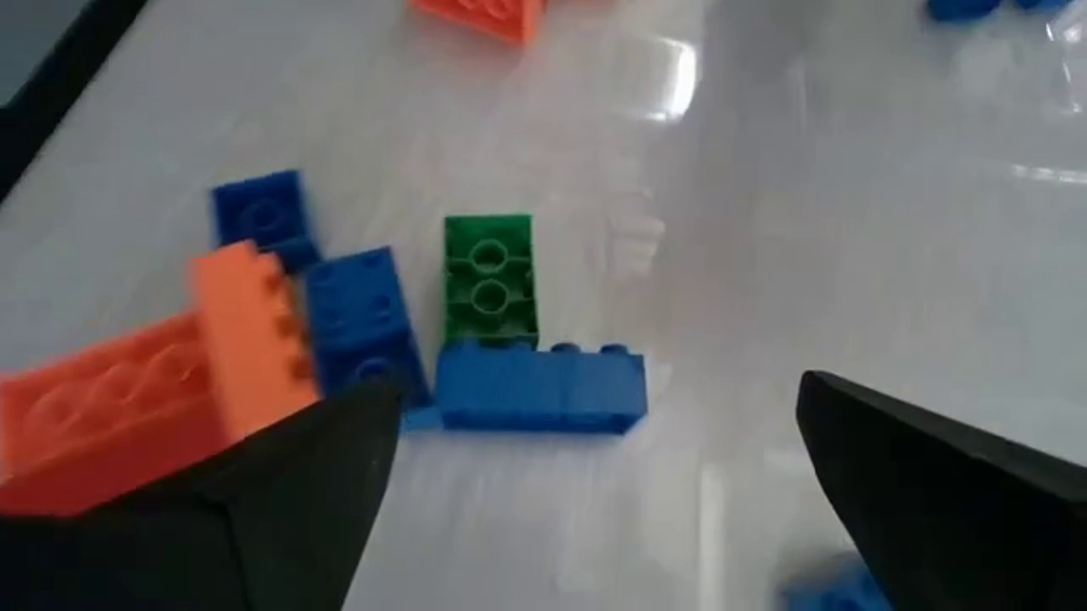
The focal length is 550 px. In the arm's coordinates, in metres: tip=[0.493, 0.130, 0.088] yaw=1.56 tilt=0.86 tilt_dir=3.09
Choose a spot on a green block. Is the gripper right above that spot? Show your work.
Green block: at (488, 280)
Where the gripper would land: (562, 480)
Offset right in the picture ≈ -0.027 m
Offset up in the picture ≈ 0.063 m
Picture right, in the arm's axes = (cos(yaw), sin(yaw)) = (cos(1.56), sin(1.56)) = (0.011, 1.000)
Picture up, in the arm's axes = (-sin(yaw), cos(yaw)) = (-1.000, 0.011)
Move = offset right · picture right + offset up · picture up = -0.027 · (0.011, 1.000) + 0.063 · (-1.000, 0.011) = (-0.063, -0.026) m
New position = tip + move = (0.493, 0.130) + (-0.063, -0.026) = (0.430, 0.104) m
Distance to move = √((-0.063)² + (-0.026)²) = 0.068 m
Lined up (within 0.02 m)? 0.068 ≥ 0.02, so no
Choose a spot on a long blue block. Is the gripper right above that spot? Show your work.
Long blue block: at (544, 389)
Where the gripper would land: (562, 480)
Offset right in the picture ≈ -0.007 m
Offset up in the picture ≈ 0.022 m
Picture right, in the arm's axes = (cos(yaw), sin(yaw)) = (cos(1.56), sin(1.56)) = (0.011, 1.000)
Picture up, in the arm's axes = (-sin(yaw), cos(yaw)) = (-1.000, 0.011)
Move = offset right · picture right + offset up · picture up = -0.007 · (0.011, 1.000) + 0.022 · (-1.000, 0.011) = (-0.022, -0.007) m
New position = tip + move = (0.493, 0.130) + (-0.022, -0.007) = (0.471, 0.123) m
Distance to move = √((-0.022)² + (-0.007)²) = 0.023 m
Lined up (within 0.02 m)? 0.023 ≥ 0.02, so no
